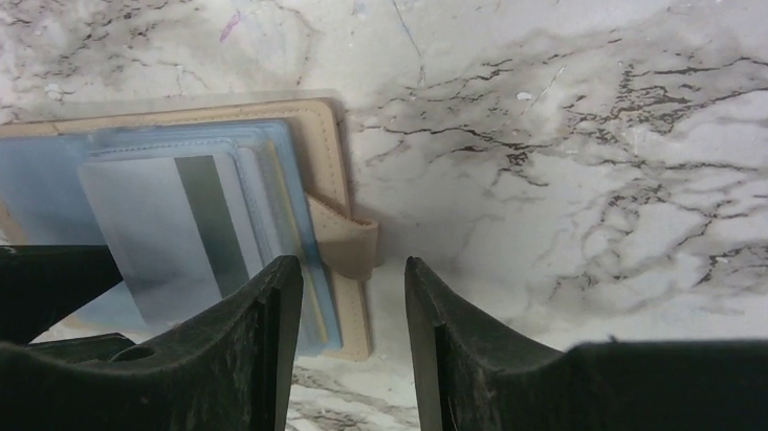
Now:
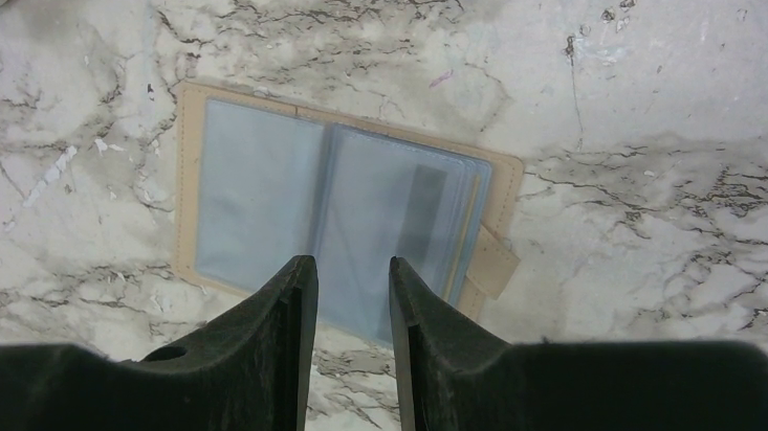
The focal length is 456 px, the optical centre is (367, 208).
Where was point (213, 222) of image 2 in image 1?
hidden
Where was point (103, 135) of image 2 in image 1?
out of view
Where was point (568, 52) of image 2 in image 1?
out of view
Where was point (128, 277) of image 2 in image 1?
hidden
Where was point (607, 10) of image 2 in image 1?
out of view
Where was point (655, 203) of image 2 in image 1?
[542, 136]
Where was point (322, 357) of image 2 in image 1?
hidden
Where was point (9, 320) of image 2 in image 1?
out of view
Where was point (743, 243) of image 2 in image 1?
[676, 169]
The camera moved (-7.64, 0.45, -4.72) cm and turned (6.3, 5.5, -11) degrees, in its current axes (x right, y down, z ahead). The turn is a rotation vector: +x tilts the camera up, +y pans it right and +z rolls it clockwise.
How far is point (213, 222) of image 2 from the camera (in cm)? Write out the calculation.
Match in image 1: hidden, so can't triangulate
Estimated depth ≈ 23.7 cm
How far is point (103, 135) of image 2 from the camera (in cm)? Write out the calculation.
Match in image 1: out of view, so can't triangulate
Estimated depth ≈ 24.0 cm
